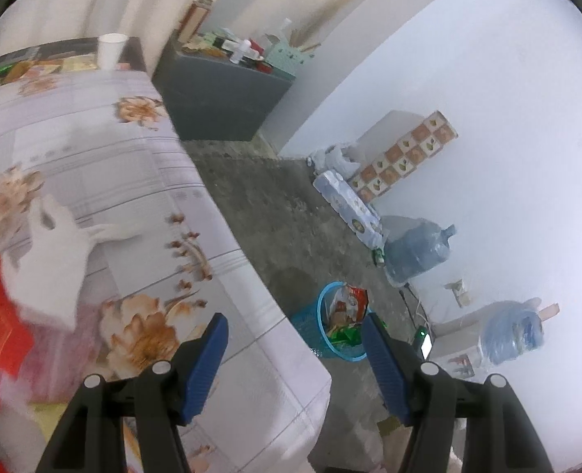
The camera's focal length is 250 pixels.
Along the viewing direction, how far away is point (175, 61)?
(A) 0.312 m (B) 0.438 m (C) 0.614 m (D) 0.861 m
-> C
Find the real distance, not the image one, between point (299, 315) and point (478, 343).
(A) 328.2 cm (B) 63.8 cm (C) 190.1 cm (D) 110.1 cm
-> D
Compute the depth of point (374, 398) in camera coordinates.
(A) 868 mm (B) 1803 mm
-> A
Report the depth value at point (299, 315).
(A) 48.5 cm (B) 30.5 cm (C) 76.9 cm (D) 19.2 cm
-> C
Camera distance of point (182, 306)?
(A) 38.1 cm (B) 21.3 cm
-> B
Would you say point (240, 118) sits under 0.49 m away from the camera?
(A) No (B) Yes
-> A
